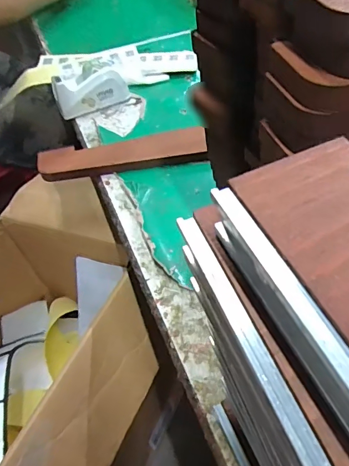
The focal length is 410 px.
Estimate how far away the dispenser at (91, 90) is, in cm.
68.5
